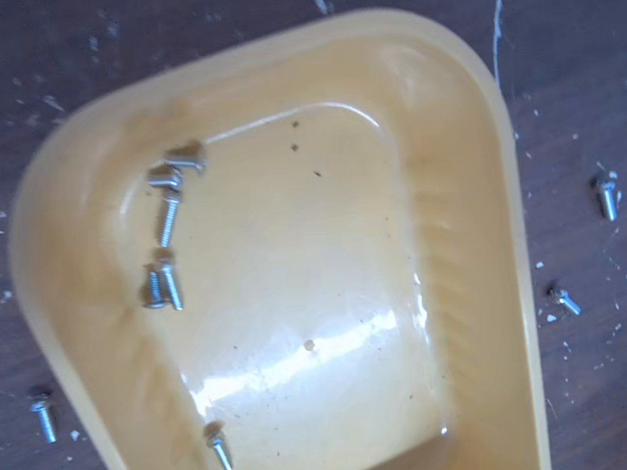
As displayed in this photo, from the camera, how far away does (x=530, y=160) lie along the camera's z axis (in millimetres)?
221

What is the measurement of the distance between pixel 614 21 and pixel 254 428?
0.877 feet

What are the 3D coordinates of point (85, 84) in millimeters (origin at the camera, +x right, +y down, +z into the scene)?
(-93, -57, 164)

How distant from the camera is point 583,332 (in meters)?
0.254

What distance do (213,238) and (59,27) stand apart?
97 millimetres

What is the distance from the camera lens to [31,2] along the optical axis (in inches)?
6.12

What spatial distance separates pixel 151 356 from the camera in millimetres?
181

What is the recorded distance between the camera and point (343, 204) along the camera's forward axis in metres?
0.198

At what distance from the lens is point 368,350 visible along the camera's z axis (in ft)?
0.706

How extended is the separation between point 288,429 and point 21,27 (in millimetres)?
209

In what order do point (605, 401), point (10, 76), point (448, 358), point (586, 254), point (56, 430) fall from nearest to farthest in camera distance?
1. point (10, 76)
2. point (56, 430)
3. point (448, 358)
4. point (586, 254)
5. point (605, 401)

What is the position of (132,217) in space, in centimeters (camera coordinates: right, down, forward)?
(-8.1, -0.7, 17.5)

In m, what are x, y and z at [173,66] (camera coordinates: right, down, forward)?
(-0.059, -0.065, 0.171)

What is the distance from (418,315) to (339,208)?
73mm

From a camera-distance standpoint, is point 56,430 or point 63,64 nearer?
point 63,64

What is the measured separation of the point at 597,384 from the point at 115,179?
30.9 cm

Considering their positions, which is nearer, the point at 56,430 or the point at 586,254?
the point at 56,430

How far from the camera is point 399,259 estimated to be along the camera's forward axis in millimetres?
210

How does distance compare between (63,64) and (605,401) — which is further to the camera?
(605,401)

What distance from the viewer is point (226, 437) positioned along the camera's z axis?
0.668 ft

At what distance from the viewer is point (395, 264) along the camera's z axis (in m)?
0.210

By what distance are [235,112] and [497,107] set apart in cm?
10.1

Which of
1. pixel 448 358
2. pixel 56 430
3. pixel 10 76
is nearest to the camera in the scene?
pixel 10 76
